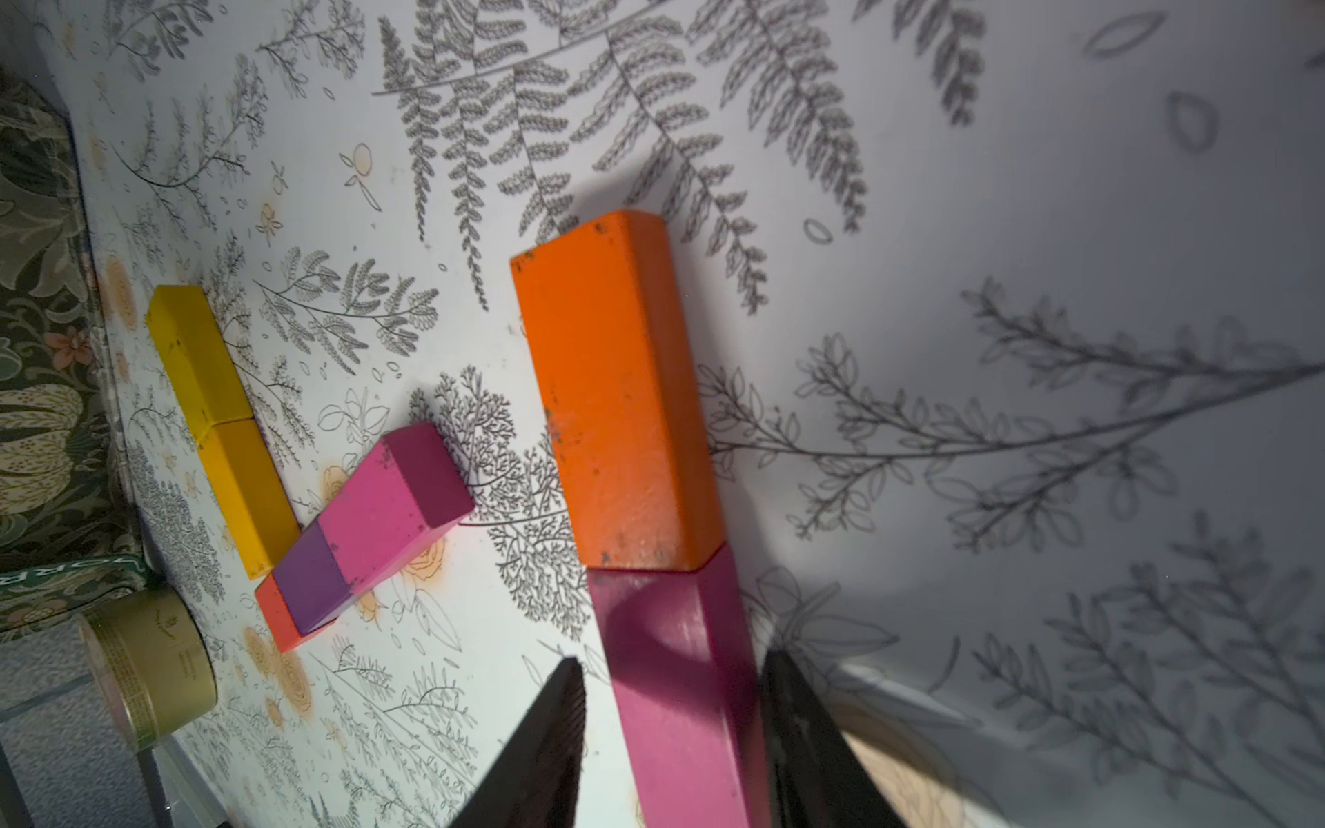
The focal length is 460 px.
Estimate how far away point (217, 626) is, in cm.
29.2
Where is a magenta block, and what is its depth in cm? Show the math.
Position in the image: (680, 703)
Opposite edges: (619, 711), (756, 683)
Span in the image = √((756 - 619)² + (711 - 683)²) = 140 px
True span ≈ 2.9 cm
Distance from the camera = focal length · true span / span in the image = 460 · 2.9 / 140 = 9.5 cm
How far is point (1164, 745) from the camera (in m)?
0.066
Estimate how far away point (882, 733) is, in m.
0.086
